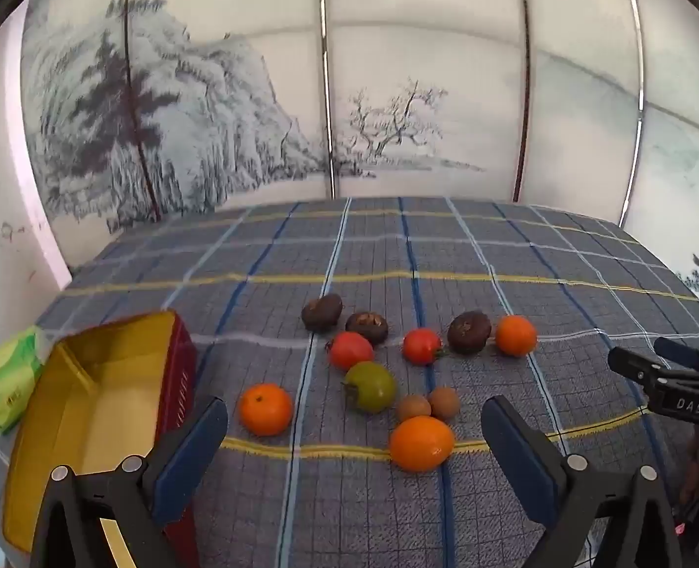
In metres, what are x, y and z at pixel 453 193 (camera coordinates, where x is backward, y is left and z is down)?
(-0.729, -0.266, -0.239)

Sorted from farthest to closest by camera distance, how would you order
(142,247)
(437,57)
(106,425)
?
(142,247), (437,57), (106,425)

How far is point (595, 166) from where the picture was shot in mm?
640

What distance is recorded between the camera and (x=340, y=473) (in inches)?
7.04

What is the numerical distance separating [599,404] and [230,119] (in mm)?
828

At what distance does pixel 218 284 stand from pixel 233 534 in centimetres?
36.9

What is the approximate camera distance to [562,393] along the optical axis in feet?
0.656

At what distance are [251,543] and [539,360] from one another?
0.923ft

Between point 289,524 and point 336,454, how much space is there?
0.064 meters

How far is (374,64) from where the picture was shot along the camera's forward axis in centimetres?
57.1

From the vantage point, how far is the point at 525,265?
0.378m

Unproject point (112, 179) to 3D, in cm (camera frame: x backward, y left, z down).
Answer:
(-61.9, 65.9, -30.9)

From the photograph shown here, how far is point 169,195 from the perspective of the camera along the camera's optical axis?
2.239 feet

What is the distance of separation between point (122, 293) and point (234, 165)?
399 millimetres

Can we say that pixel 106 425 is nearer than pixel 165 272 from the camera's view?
Yes

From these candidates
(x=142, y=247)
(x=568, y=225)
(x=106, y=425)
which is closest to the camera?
(x=106, y=425)

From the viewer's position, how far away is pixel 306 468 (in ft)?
0.604

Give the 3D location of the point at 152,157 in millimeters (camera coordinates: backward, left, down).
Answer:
(-619, 509, -341)

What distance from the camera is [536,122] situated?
60.2 cm

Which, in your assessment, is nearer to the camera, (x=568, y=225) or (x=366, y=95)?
(x=568, y=225)

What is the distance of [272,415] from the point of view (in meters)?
0.200

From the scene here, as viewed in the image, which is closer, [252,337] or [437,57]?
[252,337]

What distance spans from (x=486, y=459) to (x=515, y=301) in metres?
0.202
